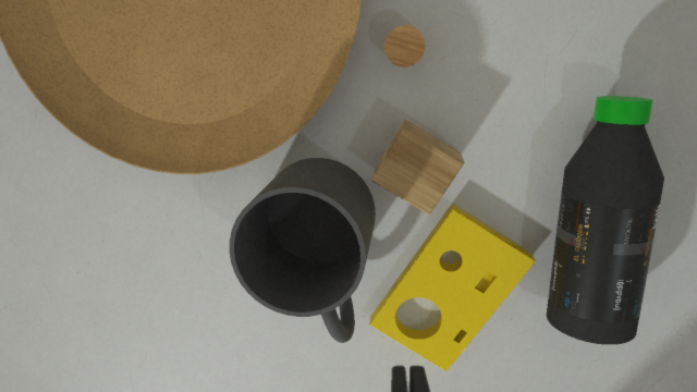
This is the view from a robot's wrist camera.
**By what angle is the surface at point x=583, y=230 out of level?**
approximately 44°

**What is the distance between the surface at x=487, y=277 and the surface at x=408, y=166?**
approximately 105 millimetres

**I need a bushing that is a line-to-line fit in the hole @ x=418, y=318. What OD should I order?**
approximately 34 millimetres

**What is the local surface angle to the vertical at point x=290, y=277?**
approximately 0°

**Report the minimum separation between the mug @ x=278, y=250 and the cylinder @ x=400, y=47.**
approximately 77 millimetres

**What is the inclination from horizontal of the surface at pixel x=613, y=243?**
approximately 8°

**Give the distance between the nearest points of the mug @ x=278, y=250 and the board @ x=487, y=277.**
approximately 22 millimetres

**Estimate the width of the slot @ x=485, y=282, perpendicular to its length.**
approximately 8 millimetres

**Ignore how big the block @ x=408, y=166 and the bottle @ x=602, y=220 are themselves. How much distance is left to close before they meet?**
approximately 62 millimetres

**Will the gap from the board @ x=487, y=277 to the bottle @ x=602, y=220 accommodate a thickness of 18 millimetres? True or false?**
false

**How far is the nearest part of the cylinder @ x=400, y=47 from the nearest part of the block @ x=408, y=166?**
approximately 35 millimetres

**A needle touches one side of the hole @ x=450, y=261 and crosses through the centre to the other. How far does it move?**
approximately 16 millimetres

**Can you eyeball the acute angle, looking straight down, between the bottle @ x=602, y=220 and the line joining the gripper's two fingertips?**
approximately 88°

